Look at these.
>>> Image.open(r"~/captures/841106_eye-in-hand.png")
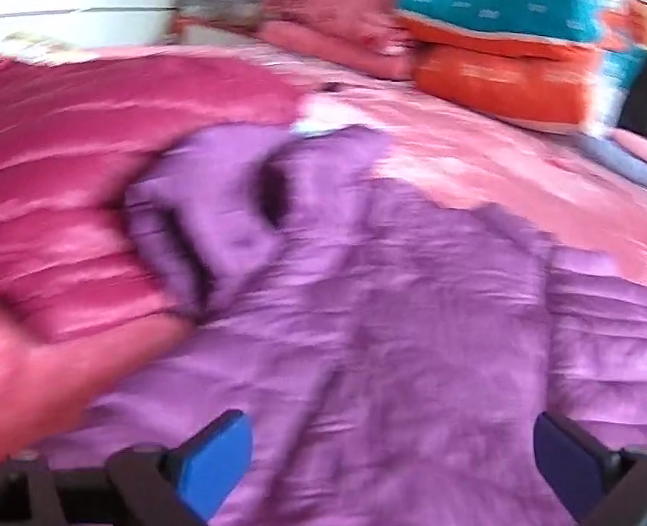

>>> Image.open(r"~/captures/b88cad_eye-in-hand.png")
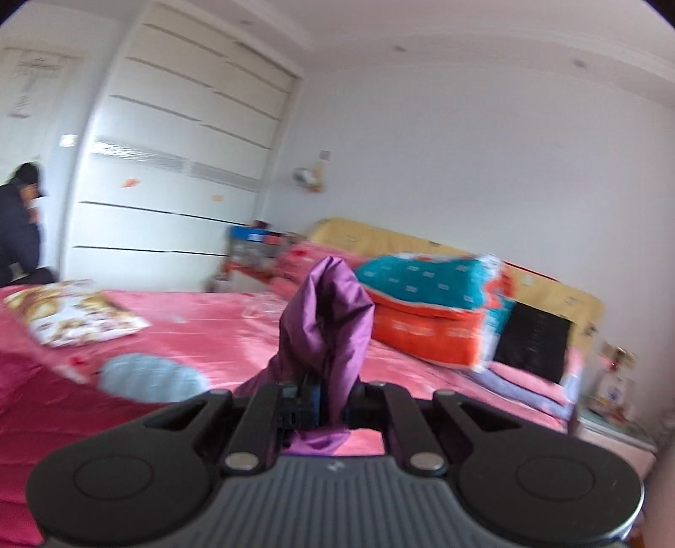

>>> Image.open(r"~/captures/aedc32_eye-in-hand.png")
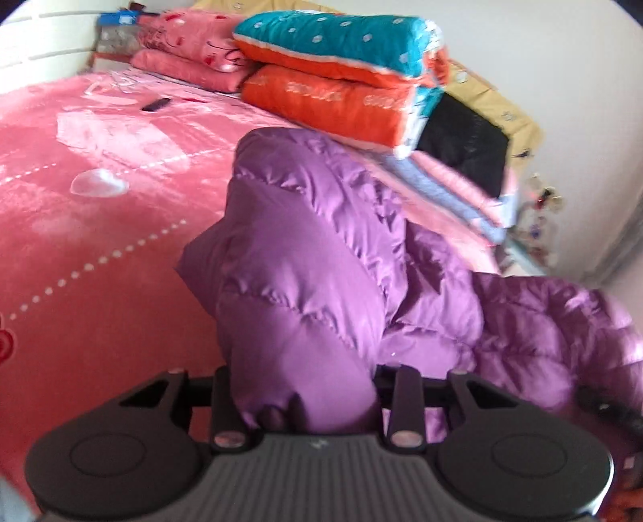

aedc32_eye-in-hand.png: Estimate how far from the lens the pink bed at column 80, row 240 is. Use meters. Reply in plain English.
It's 0.223 metres away.
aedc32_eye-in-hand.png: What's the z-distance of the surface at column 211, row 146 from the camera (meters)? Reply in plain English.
The surface at column 211, row 146 sits about 0.493 metres away.
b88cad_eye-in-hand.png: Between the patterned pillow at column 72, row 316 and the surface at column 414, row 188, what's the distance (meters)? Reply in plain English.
Roughly 1.845 metres in a straight line.
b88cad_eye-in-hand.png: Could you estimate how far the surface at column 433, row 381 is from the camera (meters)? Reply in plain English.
Looks like 1.095 metres.
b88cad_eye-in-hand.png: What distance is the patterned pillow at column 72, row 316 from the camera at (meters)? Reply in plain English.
It's 0.555 metres away.
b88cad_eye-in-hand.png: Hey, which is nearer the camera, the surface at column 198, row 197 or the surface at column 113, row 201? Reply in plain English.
The surface at column 113, row 201, I think.
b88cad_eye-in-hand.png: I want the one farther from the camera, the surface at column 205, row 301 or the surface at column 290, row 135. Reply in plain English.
The surface at column 290, row 135 is the more distant one.
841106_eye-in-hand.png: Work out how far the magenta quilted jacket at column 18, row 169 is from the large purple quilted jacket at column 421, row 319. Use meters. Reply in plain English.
It's about 0.335 metres.
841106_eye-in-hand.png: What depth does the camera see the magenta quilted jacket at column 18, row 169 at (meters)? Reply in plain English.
0.363 metres or so.
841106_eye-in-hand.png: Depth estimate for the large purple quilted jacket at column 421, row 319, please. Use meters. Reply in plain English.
It's 0.436 metres away.
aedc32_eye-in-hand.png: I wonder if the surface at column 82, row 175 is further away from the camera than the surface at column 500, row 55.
no
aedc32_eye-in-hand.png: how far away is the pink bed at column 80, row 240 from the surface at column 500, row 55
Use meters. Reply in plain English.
Around 1.569 metres.
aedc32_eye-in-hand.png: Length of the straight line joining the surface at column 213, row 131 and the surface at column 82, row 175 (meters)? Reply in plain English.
Around 0.332 metres, point to point.
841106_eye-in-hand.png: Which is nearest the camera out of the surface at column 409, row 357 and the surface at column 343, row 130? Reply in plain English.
The surface at column 409, row 357 is nearer the lens.
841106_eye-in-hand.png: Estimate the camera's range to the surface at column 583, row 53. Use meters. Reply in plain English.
Close to 1.229 metres.
